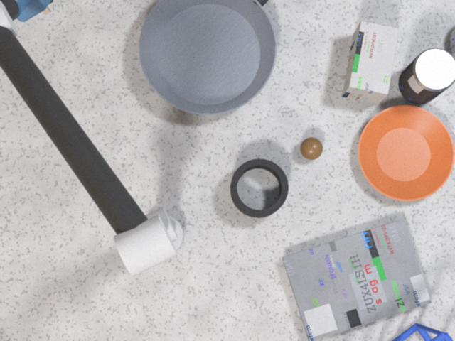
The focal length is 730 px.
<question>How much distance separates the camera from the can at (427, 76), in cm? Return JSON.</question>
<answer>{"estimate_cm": 120}</answer>
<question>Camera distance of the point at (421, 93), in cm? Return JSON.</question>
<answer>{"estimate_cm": 123}</answer>
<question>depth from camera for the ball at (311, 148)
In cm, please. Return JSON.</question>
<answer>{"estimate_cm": 125}</answer>
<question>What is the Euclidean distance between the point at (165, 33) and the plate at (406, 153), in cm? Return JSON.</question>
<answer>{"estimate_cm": 48}</answer>
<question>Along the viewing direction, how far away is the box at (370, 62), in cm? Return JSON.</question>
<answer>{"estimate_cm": 123}</answer>
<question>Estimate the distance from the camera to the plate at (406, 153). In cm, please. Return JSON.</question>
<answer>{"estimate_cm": 129}</answer>
